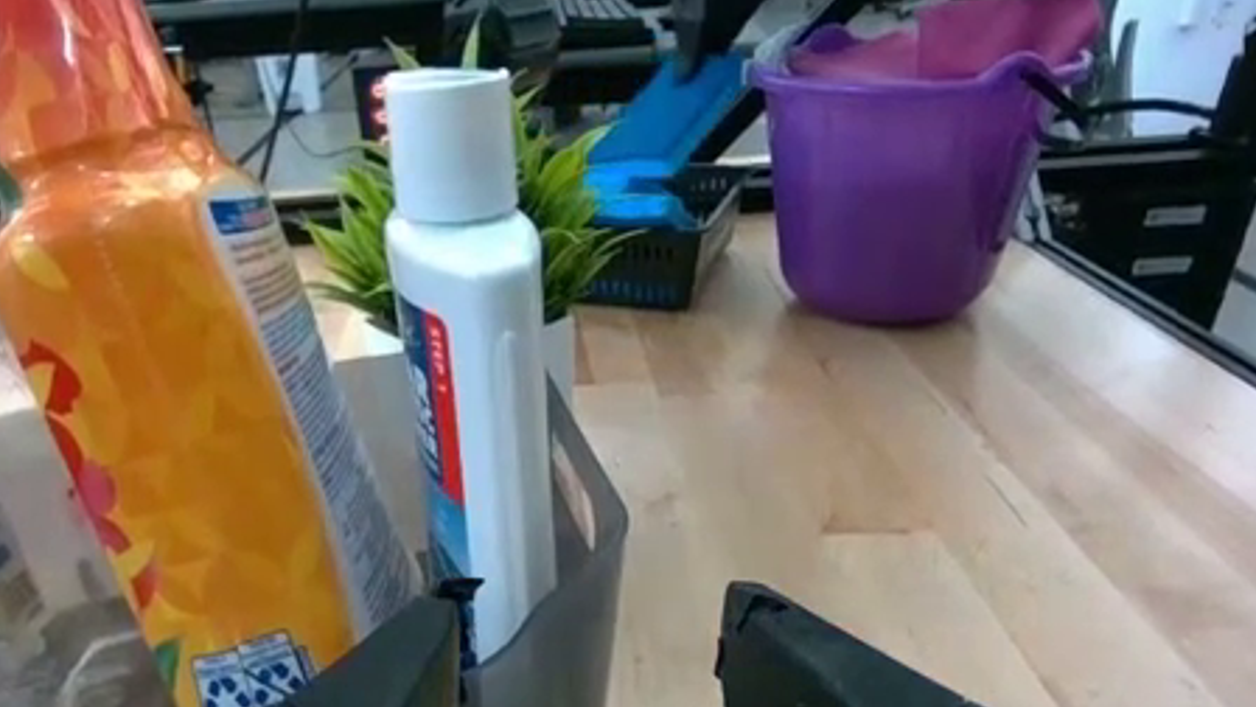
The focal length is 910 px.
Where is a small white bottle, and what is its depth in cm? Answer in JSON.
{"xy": [463, 245], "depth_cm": 18.6}
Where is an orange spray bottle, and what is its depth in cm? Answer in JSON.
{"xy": [141, 276], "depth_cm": 19.1}
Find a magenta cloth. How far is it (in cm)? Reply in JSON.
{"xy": [988, 29], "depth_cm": 45.8}
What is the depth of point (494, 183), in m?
0.19
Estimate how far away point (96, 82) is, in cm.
19.4
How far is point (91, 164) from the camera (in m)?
0.19
